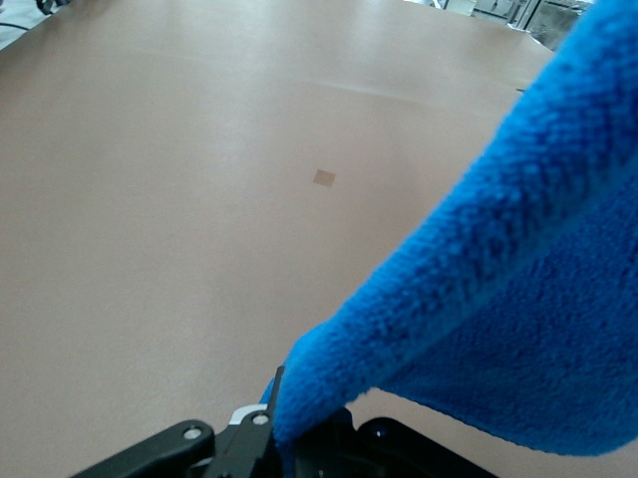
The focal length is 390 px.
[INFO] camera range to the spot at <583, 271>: 4.0 in
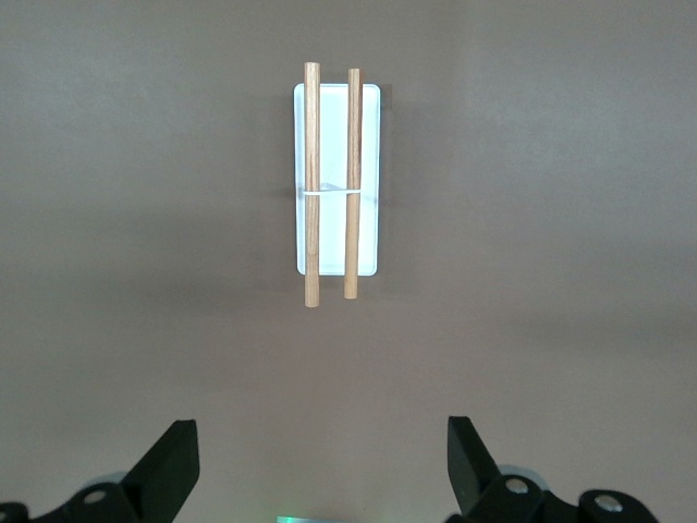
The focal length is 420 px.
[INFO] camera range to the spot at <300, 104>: 20.3 in
